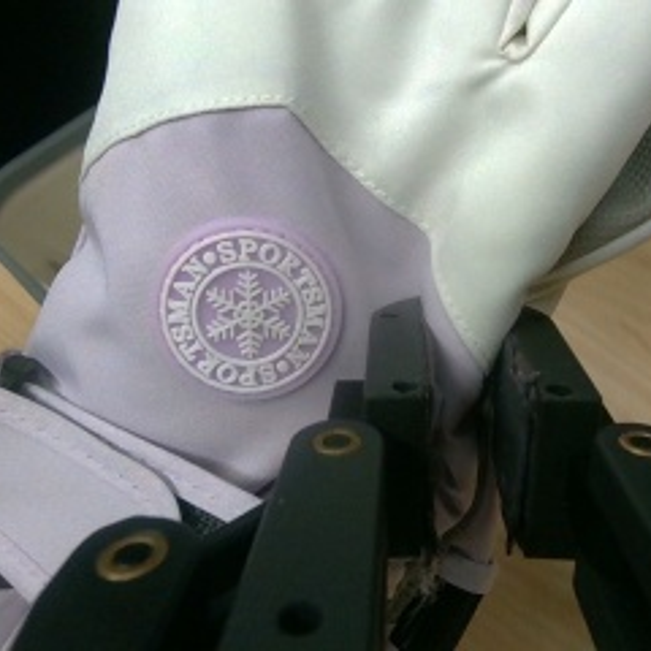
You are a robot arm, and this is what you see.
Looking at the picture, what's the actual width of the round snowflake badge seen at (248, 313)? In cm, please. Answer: Close to 2.6 centimeters.
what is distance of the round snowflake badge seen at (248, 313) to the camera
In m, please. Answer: The round snowflake badge seen at (248, 313) sits about 0.089 meters away.
